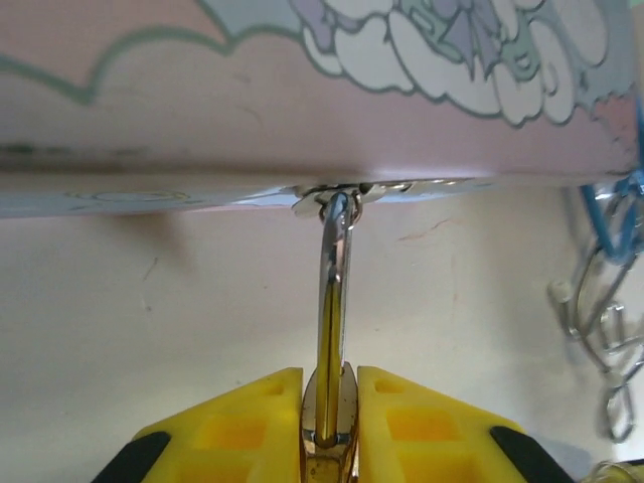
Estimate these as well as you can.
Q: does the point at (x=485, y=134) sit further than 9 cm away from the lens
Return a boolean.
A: False
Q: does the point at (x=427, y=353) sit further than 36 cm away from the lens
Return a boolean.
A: False
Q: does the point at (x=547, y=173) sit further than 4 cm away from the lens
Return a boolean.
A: True
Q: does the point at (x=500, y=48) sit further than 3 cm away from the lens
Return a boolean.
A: True
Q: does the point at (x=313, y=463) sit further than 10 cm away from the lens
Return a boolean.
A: False
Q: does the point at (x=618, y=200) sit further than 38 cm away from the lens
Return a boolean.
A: False
